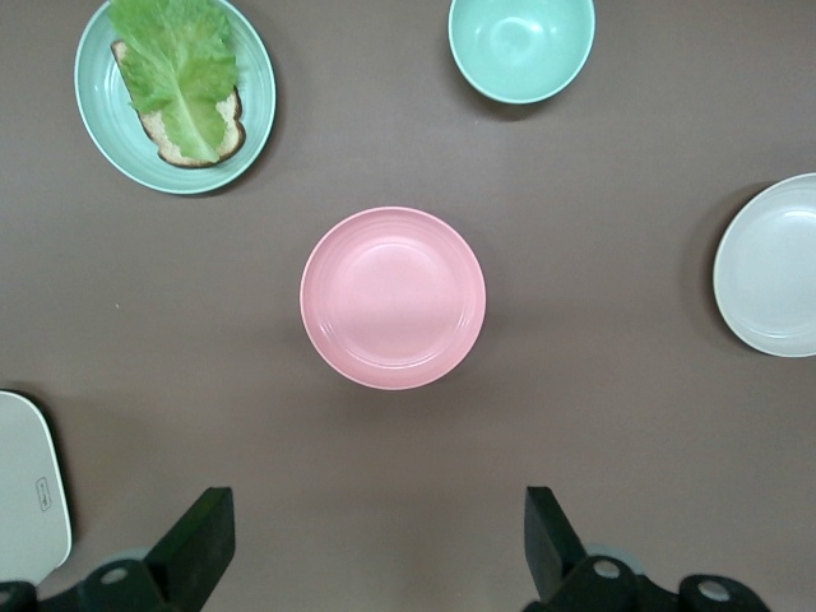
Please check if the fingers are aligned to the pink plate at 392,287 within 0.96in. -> Nope
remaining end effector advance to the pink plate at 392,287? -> 38.8cm
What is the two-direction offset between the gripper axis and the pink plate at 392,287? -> Left by 1.2cm and up by 5.5cm
